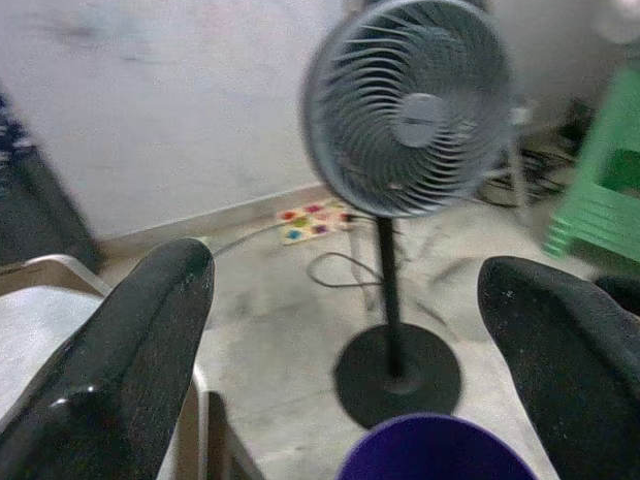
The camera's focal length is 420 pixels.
From the camera's point of view, which is nearer: pixel (149, 427) or pixel (308, 359)? -> That would be pixel (149, 427).
I need the actual distance from pixel (222, 470) to pixel (625, 110), not the on-screen one. -> It's about 41.6 inches.
From pixel (134, 377), how far is pixel (149, 427)? -> approx 0.5 inches
Give me the difference in range between pixel (295, 245) and pixel (222, 470), the first being farther. -> Approximately 36.6 inches.
Could you estimate how far pixel (134, 377) is from the camera? -> Maybe 2.4 inches.
From pixel (308, 359), how far is pixel (295, 245)? -> Approximately 17.7 inches.
Of pixel (585, 379) and pixel (625, 110), which one is farther from the camera? -> Pixel (625, 110) is farther.
